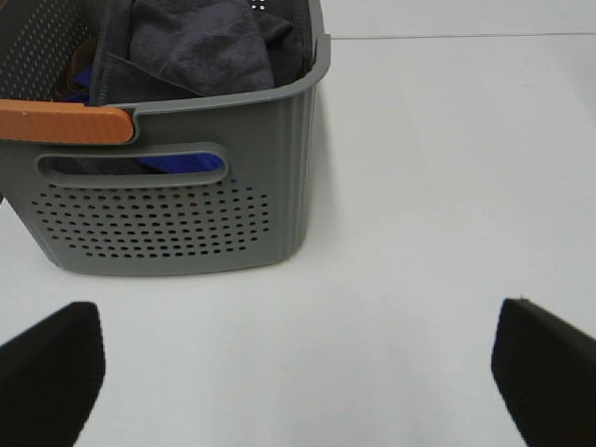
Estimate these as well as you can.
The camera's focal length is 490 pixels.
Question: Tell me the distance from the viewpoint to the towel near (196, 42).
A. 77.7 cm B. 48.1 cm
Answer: B.

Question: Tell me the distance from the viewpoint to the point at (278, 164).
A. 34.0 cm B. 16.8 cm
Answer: A.

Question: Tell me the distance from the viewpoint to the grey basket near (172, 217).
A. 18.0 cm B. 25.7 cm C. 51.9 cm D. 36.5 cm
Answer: D.

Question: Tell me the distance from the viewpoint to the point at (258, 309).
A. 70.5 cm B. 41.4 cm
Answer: B.

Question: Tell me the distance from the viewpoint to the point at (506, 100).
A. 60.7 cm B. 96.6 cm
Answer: A.

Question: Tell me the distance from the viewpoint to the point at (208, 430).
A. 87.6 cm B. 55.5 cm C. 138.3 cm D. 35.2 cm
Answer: D.

